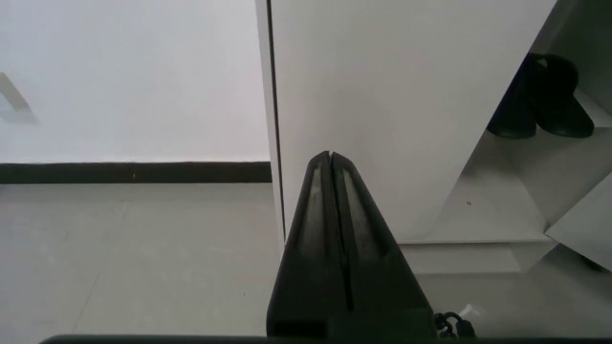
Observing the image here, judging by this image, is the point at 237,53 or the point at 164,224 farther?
the point at 164,224

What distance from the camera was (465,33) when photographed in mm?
267

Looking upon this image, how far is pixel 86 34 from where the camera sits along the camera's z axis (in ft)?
1.725

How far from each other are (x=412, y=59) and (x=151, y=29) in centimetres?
44.5

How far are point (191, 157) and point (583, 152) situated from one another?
2.385 ft

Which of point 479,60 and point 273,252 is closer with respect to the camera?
point 479,60

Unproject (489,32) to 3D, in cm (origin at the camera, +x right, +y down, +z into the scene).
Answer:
(15.6, -12.1, 26.7)

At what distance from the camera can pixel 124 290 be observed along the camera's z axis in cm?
60.0

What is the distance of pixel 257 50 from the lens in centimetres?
54.4

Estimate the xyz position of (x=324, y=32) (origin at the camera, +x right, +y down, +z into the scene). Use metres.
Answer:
(0.016, -0.116, 0.258)

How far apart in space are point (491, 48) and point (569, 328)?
22.85 inches

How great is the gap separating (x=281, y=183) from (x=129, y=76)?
1.310ft

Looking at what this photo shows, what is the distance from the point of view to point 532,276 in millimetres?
631

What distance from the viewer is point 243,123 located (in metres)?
0.659

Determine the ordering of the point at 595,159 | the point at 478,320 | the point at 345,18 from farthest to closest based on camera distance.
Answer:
the point at 478,320
the point at 595,159
the point at 345,18

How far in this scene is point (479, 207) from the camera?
58.0 cm

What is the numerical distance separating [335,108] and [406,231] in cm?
27.0

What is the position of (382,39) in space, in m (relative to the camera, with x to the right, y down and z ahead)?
(0.064, -0.114, 0.265)

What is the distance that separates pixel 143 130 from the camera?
667mm

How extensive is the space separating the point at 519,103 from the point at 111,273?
765 mm

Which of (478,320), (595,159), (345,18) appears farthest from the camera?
(478,320)

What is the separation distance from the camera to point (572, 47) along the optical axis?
20.13 inches

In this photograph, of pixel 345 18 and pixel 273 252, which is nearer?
pixel 345 18
